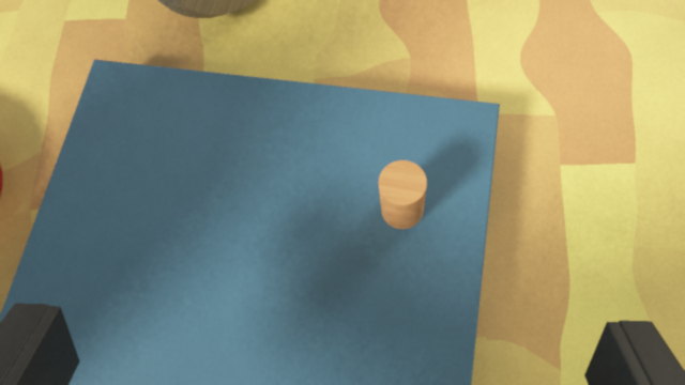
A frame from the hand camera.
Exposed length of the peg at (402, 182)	2.0 centimeters
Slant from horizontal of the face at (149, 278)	0°
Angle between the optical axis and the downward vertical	20°
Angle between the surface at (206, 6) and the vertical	0°
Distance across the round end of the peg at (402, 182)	1.1 centimeters
